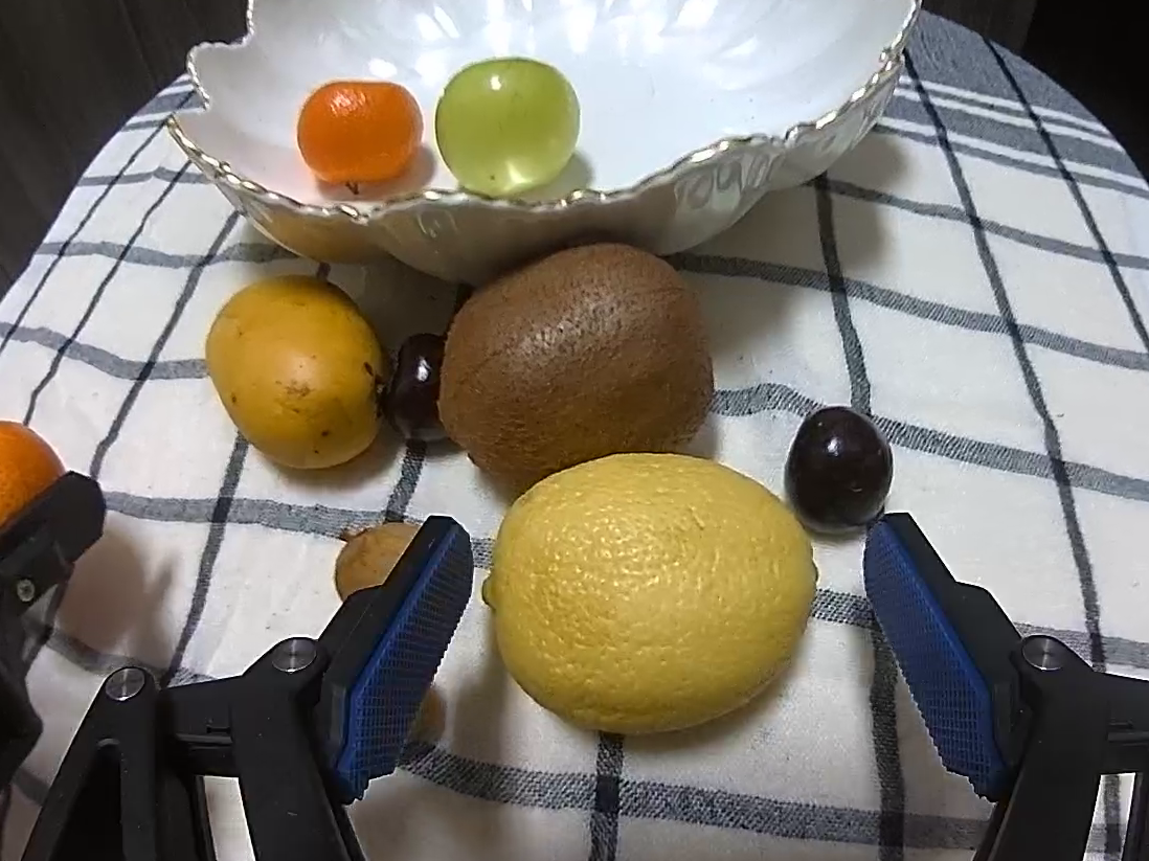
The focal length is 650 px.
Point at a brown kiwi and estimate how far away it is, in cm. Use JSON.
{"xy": [572, 359], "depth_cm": 12.8}
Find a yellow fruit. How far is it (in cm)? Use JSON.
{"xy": [293, 359], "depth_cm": 13.9}
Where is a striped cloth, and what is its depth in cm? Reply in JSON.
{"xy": [979, 284], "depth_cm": 20.4}
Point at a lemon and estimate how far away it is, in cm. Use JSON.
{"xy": [648, 590], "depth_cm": 9.4}
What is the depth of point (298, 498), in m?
0.151
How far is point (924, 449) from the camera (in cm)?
16.5
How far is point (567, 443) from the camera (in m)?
0.129
